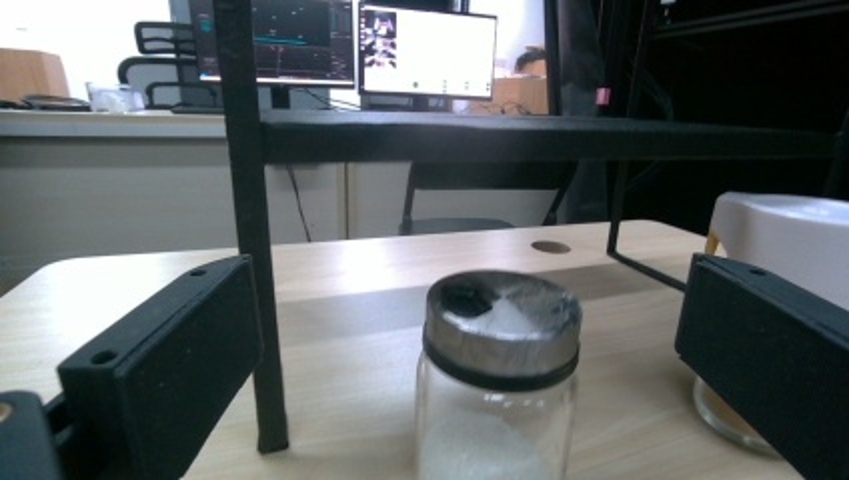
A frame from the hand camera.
Q1. For a two-finger grasp, how wide is the silver metal lid in centimeters? Number only.
A1. 6

